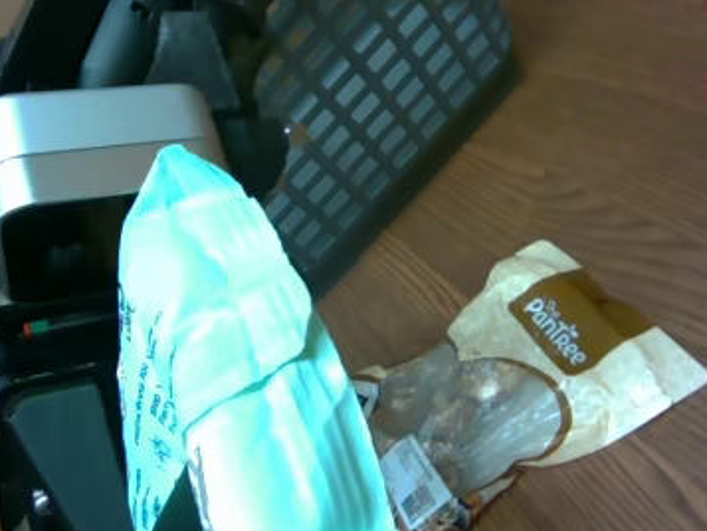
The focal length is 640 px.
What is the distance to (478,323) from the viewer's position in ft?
1.51

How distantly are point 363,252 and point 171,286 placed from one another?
21.42 inches

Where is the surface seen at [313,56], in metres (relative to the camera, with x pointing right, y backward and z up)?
(-0.030, -0.476, 0.156)

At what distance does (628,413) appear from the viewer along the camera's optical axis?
1.315 ft

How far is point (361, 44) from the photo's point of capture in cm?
49.3

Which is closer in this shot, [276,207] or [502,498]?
[502,498]

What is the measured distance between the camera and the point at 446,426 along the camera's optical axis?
1.435ft

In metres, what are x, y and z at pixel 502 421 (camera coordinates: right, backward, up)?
(0.094, -0.427, -0.100)

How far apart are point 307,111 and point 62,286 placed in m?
0.40

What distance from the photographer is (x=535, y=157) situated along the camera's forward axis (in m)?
0.56

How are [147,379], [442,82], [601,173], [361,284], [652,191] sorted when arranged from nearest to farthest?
[147,379], [652,191], [601,173], [442,82], [361,284]

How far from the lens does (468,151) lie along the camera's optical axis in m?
0.61

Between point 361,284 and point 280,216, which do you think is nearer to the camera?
point 280,216

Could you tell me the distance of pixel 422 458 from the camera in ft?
1.40

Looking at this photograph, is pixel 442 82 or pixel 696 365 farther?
pixel 442 82

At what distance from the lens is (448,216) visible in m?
0.58

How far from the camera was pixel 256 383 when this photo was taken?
0.07 meters

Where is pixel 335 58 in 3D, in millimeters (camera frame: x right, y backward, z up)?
(-14, -487, 157)

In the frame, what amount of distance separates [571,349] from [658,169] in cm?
15.6

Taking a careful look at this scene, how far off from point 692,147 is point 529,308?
0.16m

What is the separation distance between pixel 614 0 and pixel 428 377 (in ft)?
1.28

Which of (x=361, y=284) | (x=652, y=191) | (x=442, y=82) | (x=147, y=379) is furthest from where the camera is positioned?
(x=361, y=284)

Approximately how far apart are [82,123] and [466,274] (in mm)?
451
